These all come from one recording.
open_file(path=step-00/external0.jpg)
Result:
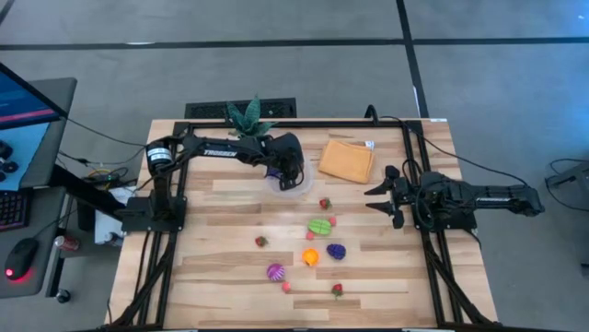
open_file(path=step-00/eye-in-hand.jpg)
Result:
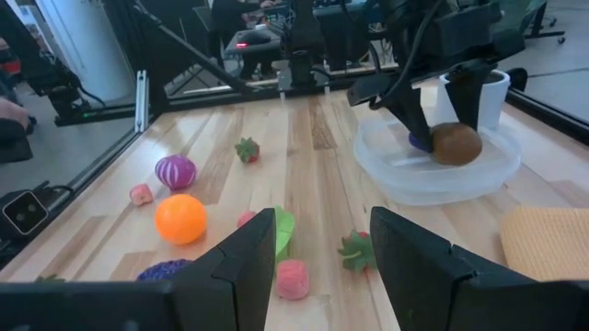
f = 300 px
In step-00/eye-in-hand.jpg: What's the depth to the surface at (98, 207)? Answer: 41.5 cm
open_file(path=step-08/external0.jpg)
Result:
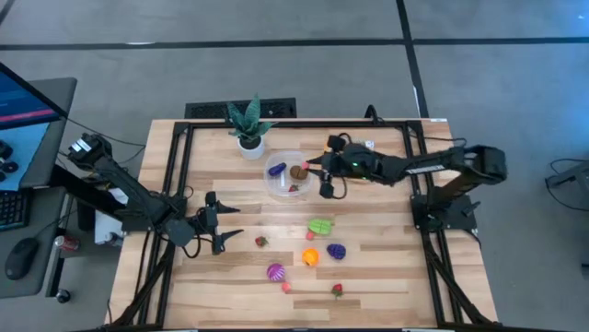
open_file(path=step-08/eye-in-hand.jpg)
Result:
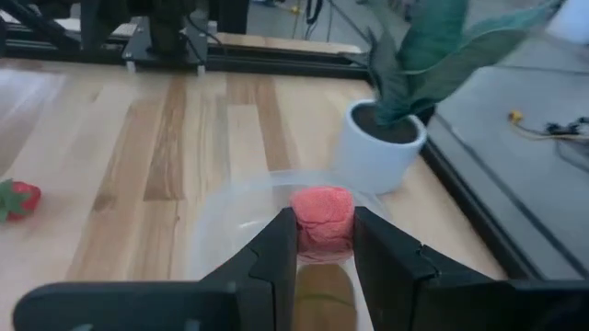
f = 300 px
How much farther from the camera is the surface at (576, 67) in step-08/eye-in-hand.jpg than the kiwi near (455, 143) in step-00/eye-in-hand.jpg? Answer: 378.9 cm
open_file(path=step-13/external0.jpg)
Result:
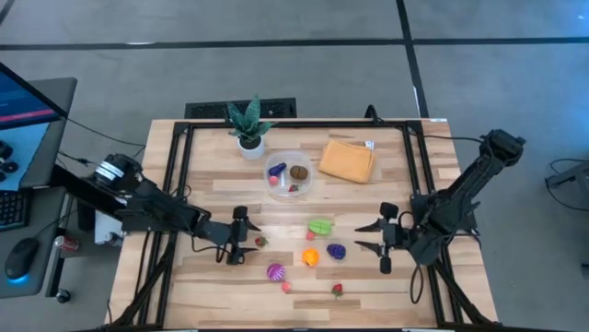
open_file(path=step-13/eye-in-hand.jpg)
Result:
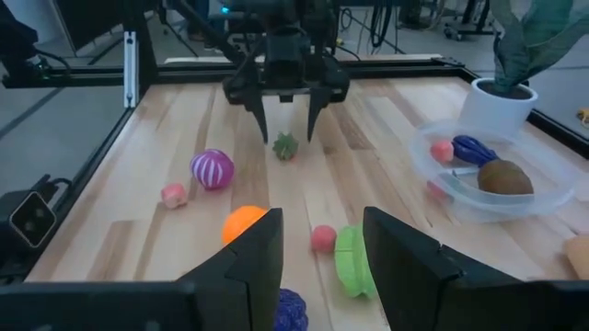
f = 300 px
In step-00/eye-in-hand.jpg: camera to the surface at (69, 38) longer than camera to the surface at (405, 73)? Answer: yes
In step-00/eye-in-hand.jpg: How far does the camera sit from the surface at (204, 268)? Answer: 6.3 cm
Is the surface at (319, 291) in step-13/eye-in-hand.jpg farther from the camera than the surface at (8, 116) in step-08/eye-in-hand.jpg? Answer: no
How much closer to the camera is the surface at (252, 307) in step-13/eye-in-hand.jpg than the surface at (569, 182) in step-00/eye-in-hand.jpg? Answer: 27.4 cm
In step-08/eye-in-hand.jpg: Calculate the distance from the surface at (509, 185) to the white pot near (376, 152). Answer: 210.0 cm
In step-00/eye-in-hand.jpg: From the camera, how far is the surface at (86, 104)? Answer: 78.5 cm
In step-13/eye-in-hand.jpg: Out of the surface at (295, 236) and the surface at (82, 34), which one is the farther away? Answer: the surface at (82, 34)
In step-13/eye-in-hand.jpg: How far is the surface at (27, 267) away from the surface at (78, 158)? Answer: 18.8 cm
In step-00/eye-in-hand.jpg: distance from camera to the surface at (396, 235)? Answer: 8.3 cm
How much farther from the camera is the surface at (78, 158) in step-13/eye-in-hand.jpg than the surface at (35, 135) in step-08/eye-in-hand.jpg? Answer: 8.7 cm
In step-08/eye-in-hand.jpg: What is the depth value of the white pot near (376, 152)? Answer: 31.9 cm
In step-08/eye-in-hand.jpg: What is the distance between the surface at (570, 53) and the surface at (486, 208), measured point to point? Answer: 610.4 cm
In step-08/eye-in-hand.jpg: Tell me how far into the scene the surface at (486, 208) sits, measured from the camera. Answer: 34.5 cm
